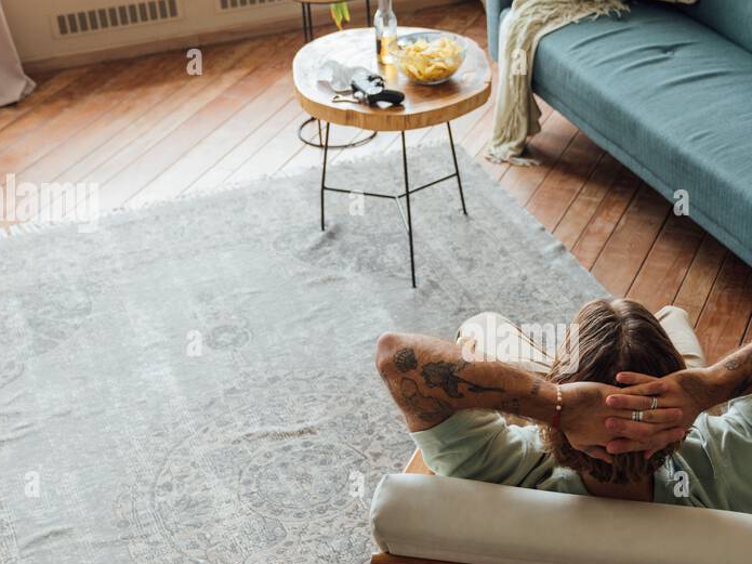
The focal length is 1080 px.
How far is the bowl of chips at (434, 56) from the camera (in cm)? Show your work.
Opposite edges: (395, 57), (465, 57)
Physical size ~ 19.7 cm
Apparent size = 465 - 395 = 70 px
Distance = focal length * physical size / apparent size = 1080 * 19.7 / 70 = 303.9 cm
